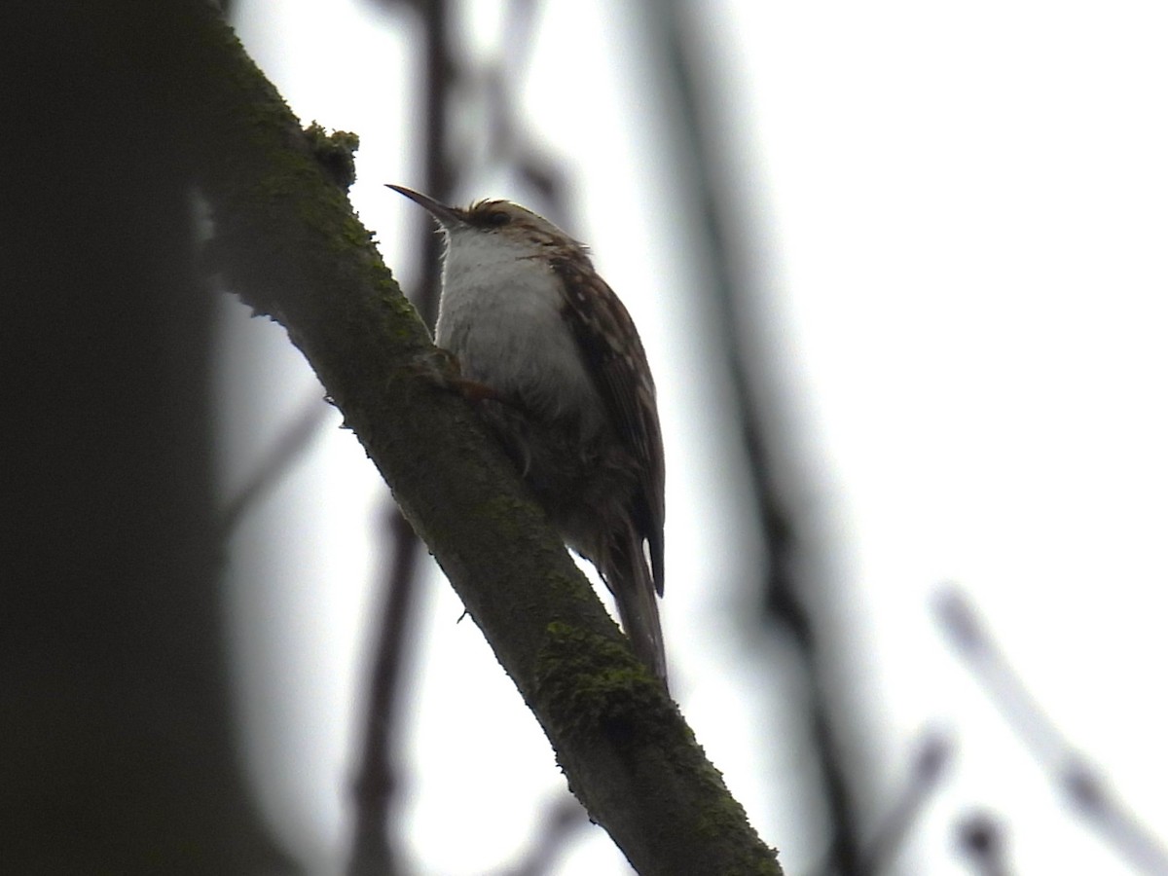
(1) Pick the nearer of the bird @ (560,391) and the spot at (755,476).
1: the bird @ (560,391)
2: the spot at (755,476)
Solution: 2
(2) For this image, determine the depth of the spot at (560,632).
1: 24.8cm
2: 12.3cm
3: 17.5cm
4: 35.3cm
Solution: 4
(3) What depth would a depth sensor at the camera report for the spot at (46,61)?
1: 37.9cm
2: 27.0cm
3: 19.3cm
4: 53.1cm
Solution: 2
